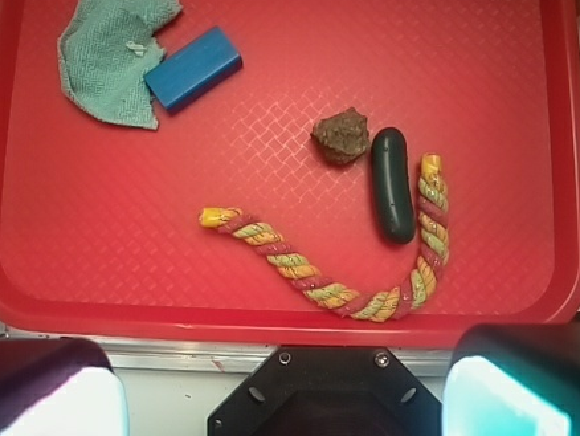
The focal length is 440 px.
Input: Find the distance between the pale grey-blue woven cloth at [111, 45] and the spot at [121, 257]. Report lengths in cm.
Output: 14.6
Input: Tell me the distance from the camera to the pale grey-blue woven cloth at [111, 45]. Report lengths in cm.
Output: 29.0
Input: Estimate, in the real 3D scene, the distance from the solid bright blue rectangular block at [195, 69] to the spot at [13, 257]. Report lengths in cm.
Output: 18.0
